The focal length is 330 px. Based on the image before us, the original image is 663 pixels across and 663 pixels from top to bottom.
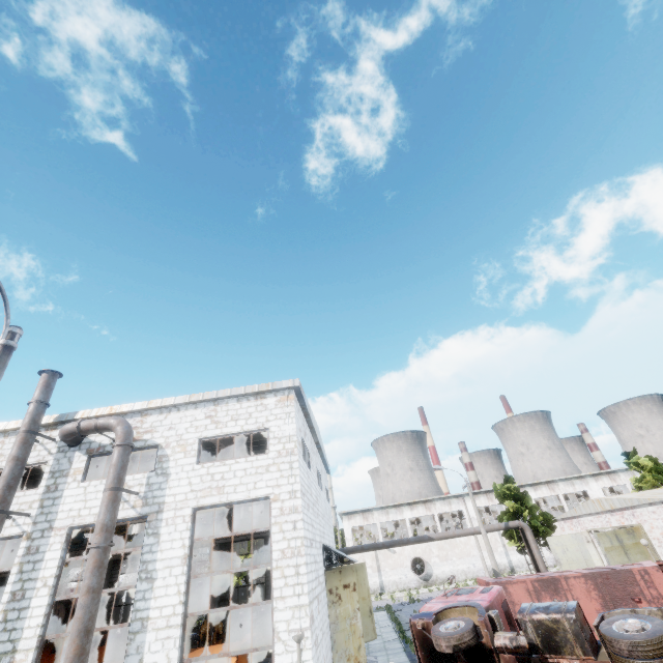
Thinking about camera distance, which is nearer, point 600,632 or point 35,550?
point 600,632

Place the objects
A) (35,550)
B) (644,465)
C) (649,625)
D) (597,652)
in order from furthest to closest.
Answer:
(644,465) > (35,550) > (597,652) > (649,625)

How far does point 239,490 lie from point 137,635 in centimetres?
480

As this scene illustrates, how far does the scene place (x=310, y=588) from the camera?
11.1 metres

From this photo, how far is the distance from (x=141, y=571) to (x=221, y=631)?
15.8m

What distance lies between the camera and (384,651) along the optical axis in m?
19.0

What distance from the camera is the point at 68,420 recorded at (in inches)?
555

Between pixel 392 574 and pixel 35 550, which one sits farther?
pixel 392 574

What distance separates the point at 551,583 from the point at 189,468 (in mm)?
14296

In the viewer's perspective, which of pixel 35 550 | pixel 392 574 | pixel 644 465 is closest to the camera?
pixel 35 550

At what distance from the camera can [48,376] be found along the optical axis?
1423 centimetres

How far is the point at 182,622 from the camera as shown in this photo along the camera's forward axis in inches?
410

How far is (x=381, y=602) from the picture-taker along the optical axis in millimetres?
37125

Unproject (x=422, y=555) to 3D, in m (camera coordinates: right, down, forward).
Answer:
(12.11, 29.96, 44.28)

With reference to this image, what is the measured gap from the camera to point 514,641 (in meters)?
8.65

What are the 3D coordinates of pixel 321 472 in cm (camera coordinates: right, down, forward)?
(-70, 1004, 2355)

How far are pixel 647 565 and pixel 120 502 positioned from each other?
18.9 meters

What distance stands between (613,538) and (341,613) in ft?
54.5

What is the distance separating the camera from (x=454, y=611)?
1041 cm

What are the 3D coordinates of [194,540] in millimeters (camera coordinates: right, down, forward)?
(-4823, 7335, 11648)

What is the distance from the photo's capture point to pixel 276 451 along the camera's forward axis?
42.7ft

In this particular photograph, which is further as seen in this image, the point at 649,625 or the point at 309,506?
the point at 309,506

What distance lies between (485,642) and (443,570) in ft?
139
